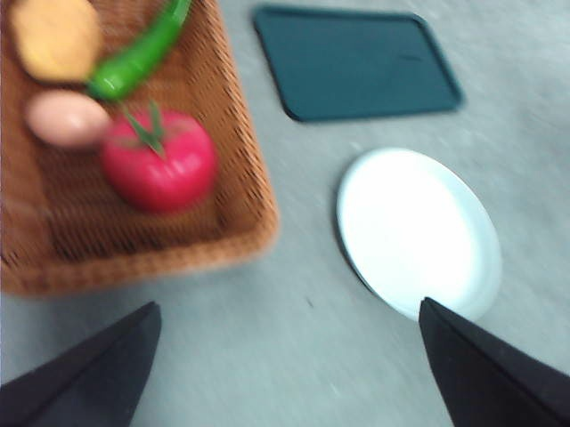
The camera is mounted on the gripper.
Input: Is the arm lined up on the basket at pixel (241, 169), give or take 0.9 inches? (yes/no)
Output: No.
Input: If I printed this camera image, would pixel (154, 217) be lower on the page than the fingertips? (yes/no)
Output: No.
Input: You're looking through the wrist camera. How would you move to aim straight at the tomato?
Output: Left 4 inches and up 0 inches.
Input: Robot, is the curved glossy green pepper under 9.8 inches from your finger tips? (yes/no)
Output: No.
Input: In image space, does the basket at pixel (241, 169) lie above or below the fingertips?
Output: Above.
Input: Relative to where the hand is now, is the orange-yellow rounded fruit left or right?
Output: Left.
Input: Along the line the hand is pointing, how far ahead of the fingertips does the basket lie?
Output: 9 inches.
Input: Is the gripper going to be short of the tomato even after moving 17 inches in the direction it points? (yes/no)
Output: No.
